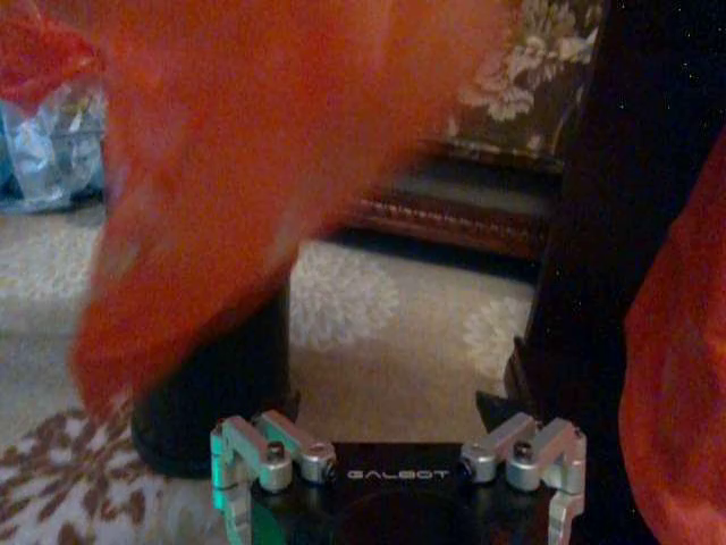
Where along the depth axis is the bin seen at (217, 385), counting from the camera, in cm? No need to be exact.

Depth: 45 cm.

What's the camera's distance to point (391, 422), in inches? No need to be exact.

Around 23 in.

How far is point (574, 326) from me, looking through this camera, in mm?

About 620 mm from the camera.

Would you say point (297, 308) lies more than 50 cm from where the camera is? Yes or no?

yes

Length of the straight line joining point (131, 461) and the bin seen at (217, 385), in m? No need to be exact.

Best guess: 0.15 m.

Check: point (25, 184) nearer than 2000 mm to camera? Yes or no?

yes

